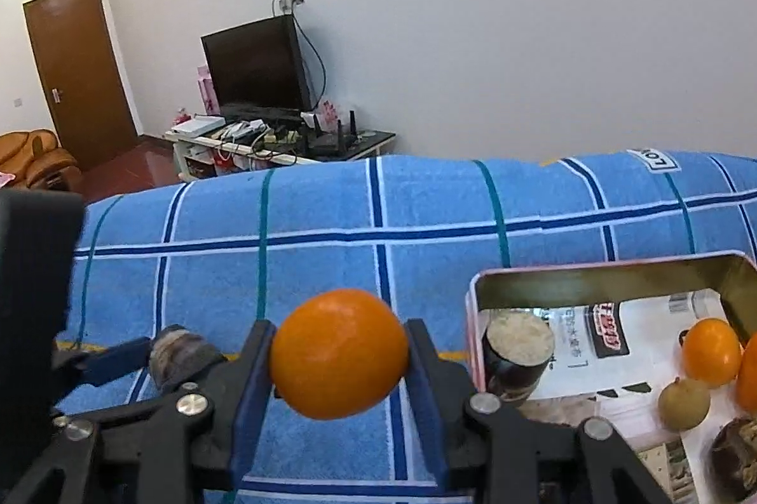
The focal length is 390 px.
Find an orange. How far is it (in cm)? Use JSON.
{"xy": [338, 355], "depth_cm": 9.3}
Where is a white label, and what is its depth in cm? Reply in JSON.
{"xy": [659, 163], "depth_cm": 21.9}
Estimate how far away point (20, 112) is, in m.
2.919
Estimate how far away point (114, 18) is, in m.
3.246
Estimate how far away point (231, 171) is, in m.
1.964
